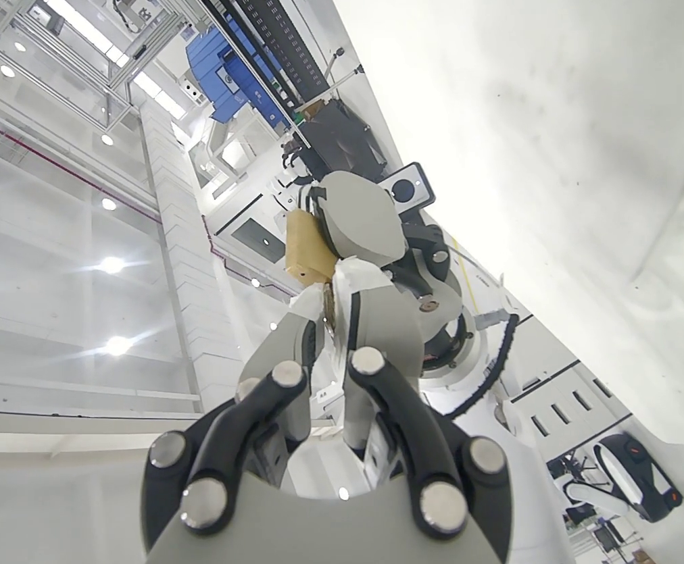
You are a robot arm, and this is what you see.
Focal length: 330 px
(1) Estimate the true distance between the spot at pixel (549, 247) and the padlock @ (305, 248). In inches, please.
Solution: 13.7in
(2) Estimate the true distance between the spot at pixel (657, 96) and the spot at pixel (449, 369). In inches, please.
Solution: 7.8in
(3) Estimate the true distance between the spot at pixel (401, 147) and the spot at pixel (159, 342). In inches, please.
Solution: 151.6in
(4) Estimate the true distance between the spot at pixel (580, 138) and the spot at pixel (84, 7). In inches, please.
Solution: 181.1in
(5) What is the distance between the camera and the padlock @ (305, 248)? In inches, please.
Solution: 5.5in
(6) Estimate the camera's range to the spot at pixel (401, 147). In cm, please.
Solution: 59.1cm
